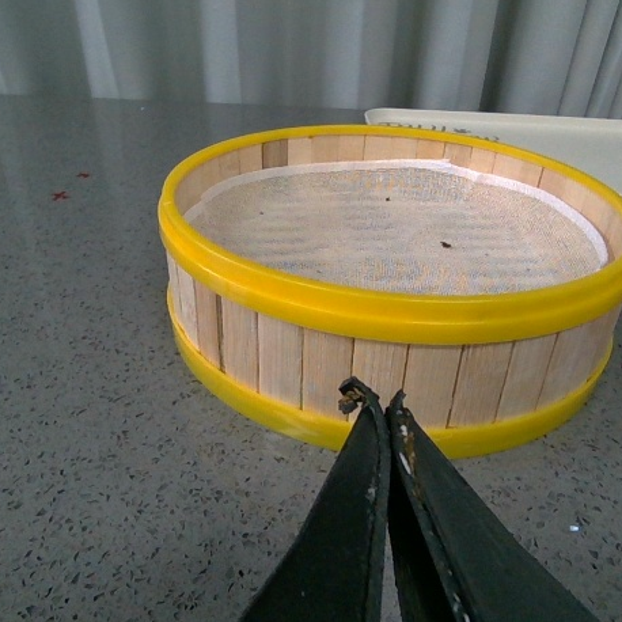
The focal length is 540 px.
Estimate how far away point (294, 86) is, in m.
0.715
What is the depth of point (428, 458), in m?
0.081
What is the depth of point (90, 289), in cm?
28.9
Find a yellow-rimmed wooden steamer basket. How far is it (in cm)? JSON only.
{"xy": [493, 368], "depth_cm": 18.0}
